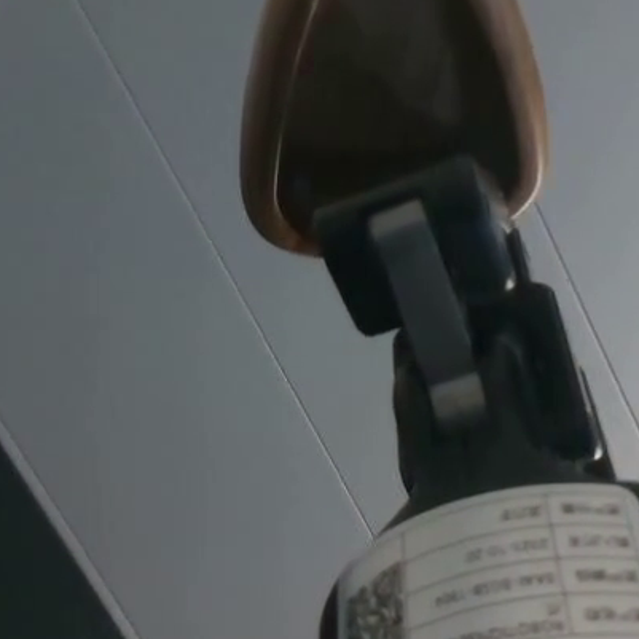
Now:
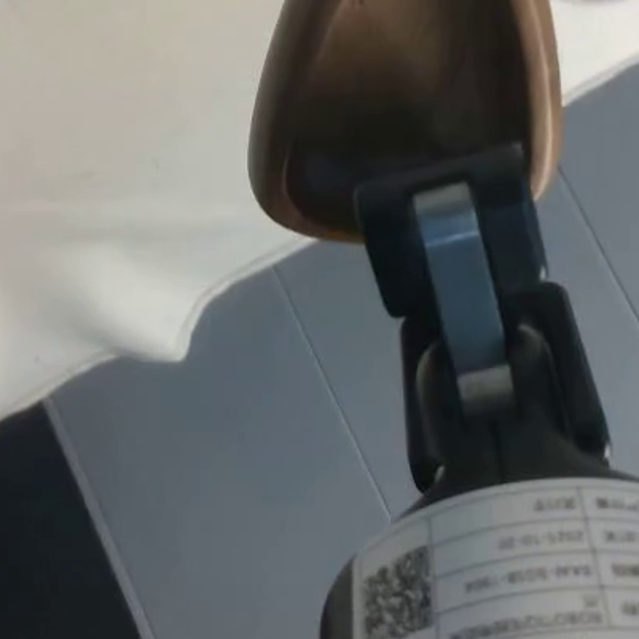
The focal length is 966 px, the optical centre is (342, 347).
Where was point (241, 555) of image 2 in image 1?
[45, 268]
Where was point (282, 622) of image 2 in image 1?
[96, 331]
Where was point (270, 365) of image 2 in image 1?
[55, 62]
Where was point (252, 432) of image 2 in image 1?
[43, 138]
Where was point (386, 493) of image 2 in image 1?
[195, 198]
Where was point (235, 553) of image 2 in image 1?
[38, 267]
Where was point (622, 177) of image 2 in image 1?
out of view
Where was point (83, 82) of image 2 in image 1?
out of view
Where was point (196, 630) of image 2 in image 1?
[5, 345]
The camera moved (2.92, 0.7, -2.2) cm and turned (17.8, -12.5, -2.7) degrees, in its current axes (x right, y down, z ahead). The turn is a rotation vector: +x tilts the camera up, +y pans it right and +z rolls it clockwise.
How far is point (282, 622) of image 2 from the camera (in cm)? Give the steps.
Same point in image 1: (96, 331)
Lens distortion: small
Corrected for the turn = (96, 331) rotated by (-17.8, 12.5, 2.7) degrees = (302, 629)
Shift in x = 302 − 282 = 20 px
Pixels from centre = 302 − 342 = -40 px
Depth = (focal length × move right − pixels from centre × move ahead) / shift = (966 × 2.92 − (-40) × (-2.2)) / 20 = (2820.72 − 88) / 20 = 2732.72 / 20 = 136.6 cm
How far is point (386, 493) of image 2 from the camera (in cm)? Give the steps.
Same point in image 1: (195, 198)
Lens distortion: small
Corrected for the turn = (195, 198) rotated by (-17.8, 12.5, 2.7) degrees = (409, 500)
Shift in x = 409 − 386 = 23 px
Pixels from centre = 409 − 342 = 67 px
Depth = (focal length × move right − pixels from centre × move ahead) / shift = (966 × 2.92 − 67 × (-2.2)) / 23 = (2820.72 − (-147.4)) / 23 = 2968.12 / 23 = 129.0 cm
